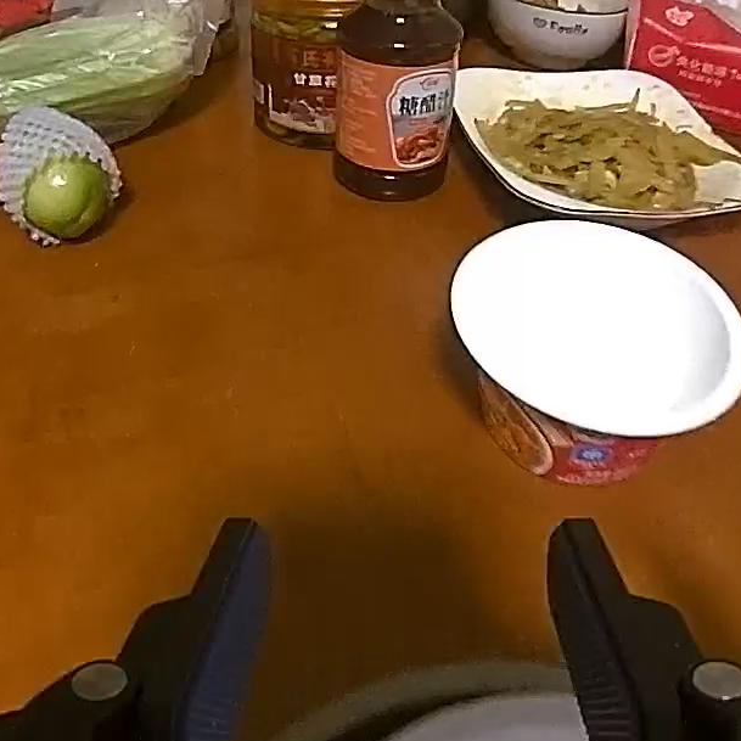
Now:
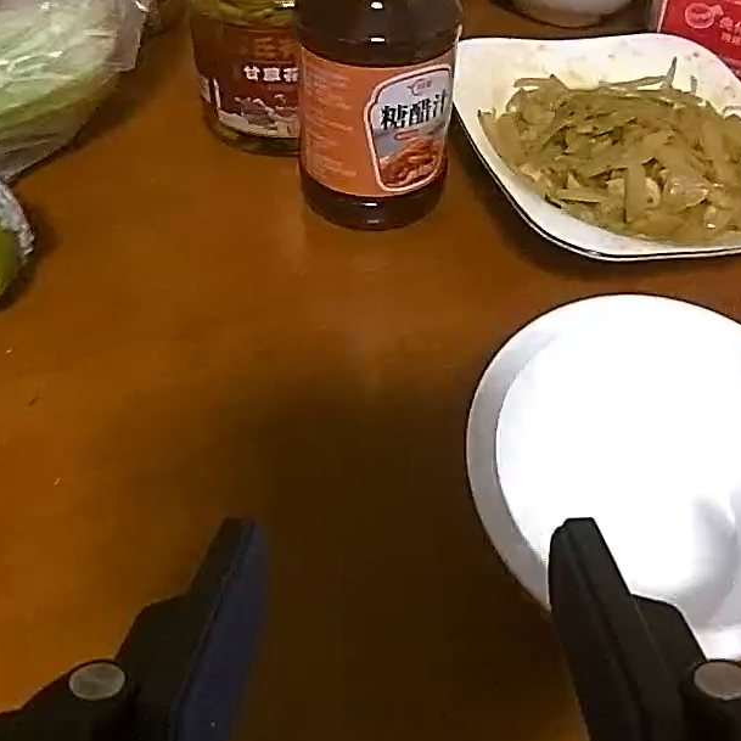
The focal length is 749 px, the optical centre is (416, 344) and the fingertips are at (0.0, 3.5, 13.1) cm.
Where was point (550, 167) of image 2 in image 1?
[530, 160]
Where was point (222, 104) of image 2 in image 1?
[273, 105]
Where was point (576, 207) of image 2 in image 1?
[548, 186]
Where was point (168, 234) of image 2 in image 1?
[226, 196]
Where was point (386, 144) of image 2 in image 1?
[401, 127]
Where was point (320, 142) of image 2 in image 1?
[350, 125]
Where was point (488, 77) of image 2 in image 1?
[484, 95]
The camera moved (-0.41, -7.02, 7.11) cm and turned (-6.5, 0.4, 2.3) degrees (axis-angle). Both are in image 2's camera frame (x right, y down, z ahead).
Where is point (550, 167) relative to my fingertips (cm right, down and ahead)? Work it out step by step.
Match in image 1: (530, 160)
Lens distortion: small
Without the rotation = (530, 160) rotated by (6.5, -0.4, -2.3) degrees = (519, 63)
Disparity in y = 63 - 167 = -104 px
Pixels from centre = 63 - 344 = -281 px
Depth = (focal length × move down - pixels from centre × move ahead) / disparity = (749 × (-7.02) - (-281) × 7.11) / (-104) = (-5257.98 - (-1997.91)) / (-104) = -3260.07 / (-104) = 31.3 cm
Right of the camera ≈ 5.8 cm
Down from the camera ≈ -7.6 cm
Offset = (right, down, depth) - fingertips = (5.8, -7.6, 31.3) - (0.0, 3.5, 13.1) = (5.8, -11.1, 18.2) cm
Is that point where the fingertips would close? no
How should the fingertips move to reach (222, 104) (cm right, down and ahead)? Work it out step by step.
Match in image 1: (273, 105)
Lens distortion: large, but it has little effect on this depth
Without the rotation = (273, 105) rotated by (6.5, -0.4, -2.3) degrees = (249, 13)
Disparity in y = 13 - 104 = -91 px
Pixels from centre = 13 - 344 = -331 px
Depth = (focal length × move down - pixels from centre × move ahead) / disparity = (749 × (-7.02) - (-331) × 7.11) / (-91) = (-5257.98 - (-2353.41)) / (-91) = -2904.57 / (-91) = 31.9 cm
Right of the camera ≈ -8.8 cm
Down from the camera ≈ -10.9 cm
Offset = (right, down, depth) - fingertips = (-8.8, -10.9, 31.9) - (0.0, 3.5, 13.1) = (-8.8, -14.4, 18.8) cm
Is that point where the fingertips would close? no
